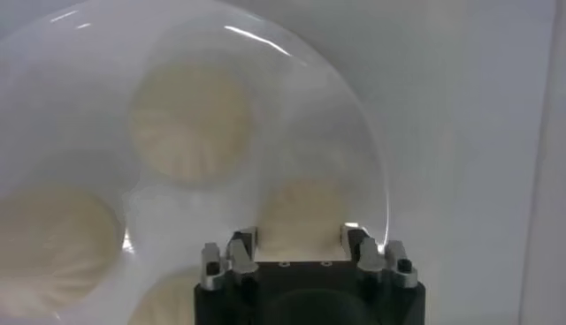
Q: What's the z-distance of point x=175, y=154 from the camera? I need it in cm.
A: About 23.9 centimeters.
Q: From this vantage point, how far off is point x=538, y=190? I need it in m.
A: About 0.307 meters.
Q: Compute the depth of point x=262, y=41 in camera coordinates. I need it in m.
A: About 0.218 meters.
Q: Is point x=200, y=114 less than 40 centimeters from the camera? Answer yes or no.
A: Yes.
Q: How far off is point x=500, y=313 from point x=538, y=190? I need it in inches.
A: About 5.4 inches.
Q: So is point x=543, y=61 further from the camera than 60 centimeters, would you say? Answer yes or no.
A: No.
